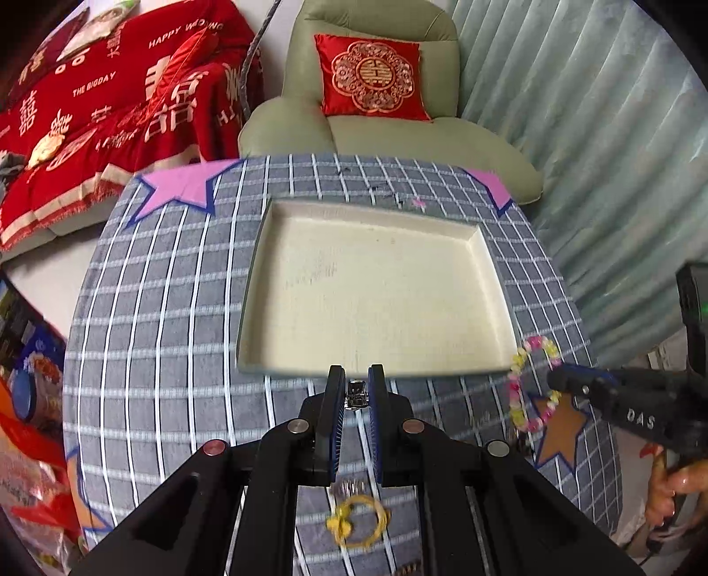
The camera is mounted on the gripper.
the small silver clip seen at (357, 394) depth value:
0.13 metres
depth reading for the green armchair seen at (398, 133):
0.74 metres
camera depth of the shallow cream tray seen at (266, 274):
0.28 metres
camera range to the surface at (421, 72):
0.79 metres
